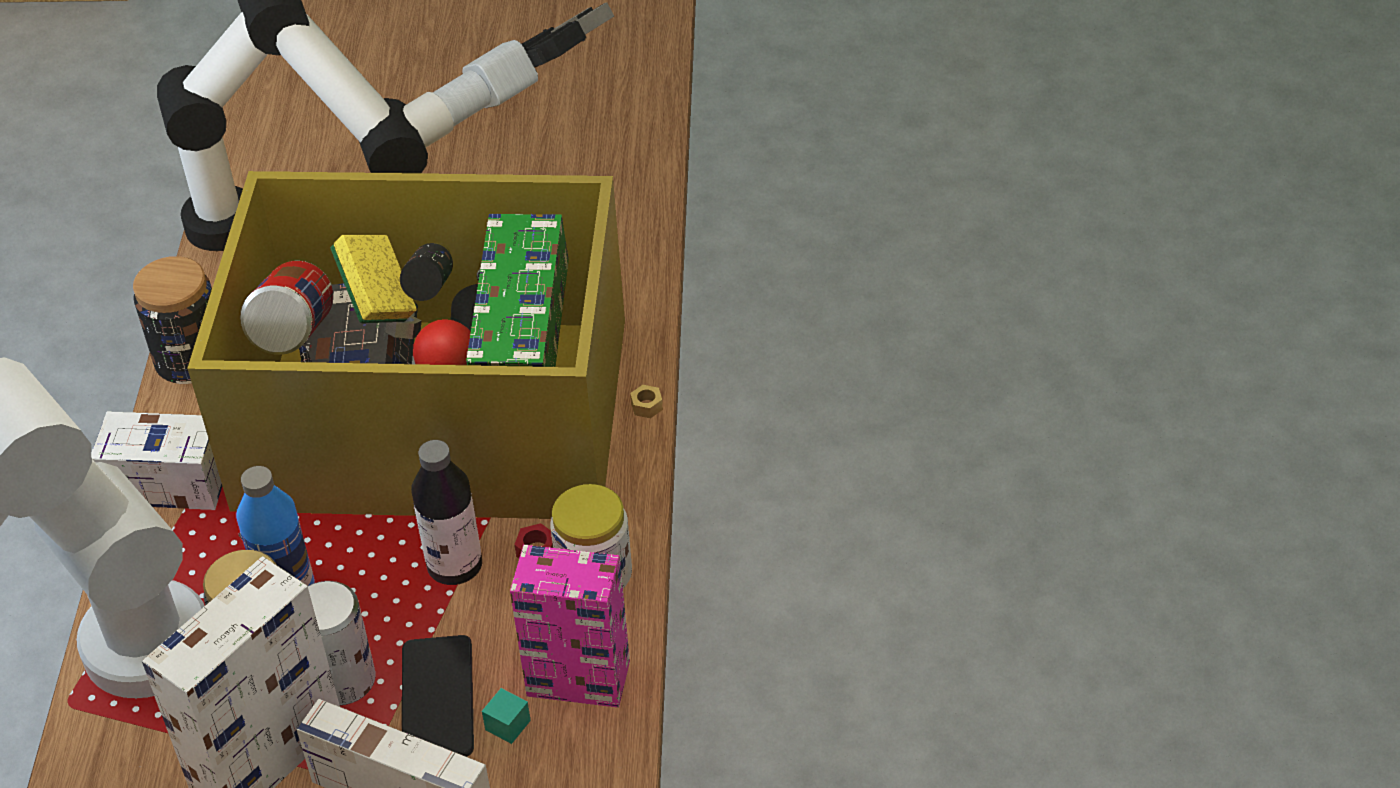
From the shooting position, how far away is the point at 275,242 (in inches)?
95.36

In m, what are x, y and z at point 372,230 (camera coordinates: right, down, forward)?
(-0.363, -0.181, 2.400)

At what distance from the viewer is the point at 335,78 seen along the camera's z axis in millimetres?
2422

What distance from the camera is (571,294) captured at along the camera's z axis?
8.049ft

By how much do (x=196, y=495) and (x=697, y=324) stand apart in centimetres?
122.2

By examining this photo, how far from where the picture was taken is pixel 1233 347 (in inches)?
130.21

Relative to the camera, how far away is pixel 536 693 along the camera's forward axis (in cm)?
213.0

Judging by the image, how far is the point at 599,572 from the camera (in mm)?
2026

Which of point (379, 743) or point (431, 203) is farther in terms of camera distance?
point (431, 203)

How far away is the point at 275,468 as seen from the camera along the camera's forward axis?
2.261 metres

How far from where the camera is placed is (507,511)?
2289 mm

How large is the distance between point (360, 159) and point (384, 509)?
593mm

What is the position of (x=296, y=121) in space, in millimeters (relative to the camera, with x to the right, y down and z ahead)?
(-516, -349, 2767)

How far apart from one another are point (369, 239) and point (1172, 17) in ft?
6.751

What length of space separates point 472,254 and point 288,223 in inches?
8.10

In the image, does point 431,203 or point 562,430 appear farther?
point 431,203

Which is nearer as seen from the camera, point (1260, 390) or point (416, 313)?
point (416, 313)

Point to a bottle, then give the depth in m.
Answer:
[426, 271], 2.257 m

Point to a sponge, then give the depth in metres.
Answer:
(372, 278), 2.255 metres
